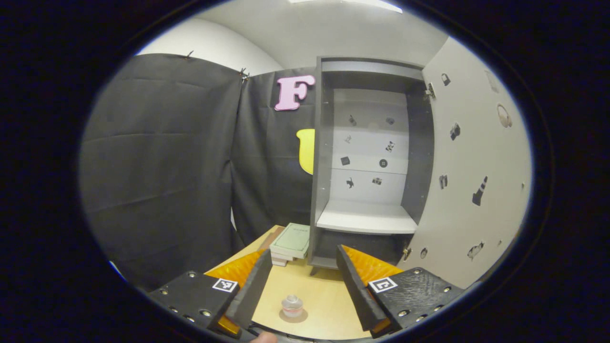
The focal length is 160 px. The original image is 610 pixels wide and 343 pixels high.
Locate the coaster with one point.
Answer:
(302, 315)

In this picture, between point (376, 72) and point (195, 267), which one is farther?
point (195, 267)

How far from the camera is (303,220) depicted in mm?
1079

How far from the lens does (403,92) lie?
1.819ft

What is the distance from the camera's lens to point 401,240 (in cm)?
49.0

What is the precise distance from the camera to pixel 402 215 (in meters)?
0.53

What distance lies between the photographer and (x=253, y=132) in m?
1.13

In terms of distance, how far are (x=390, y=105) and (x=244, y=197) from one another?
1.29m

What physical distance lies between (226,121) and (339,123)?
3.124 ft

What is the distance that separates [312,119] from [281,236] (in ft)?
2.88

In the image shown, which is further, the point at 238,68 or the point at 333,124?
the point at 238,68

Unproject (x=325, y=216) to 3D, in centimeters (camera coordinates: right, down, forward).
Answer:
(8.3, 19.0, 56.2)

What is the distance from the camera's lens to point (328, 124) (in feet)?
1.83

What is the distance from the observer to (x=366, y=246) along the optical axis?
23.91 inches

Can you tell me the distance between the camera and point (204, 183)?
3.202 feet

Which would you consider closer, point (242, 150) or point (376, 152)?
point (376, 152)

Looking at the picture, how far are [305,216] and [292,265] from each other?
0.46 metres

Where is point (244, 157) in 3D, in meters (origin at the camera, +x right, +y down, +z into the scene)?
(-0.479, -0.145, 1.166)
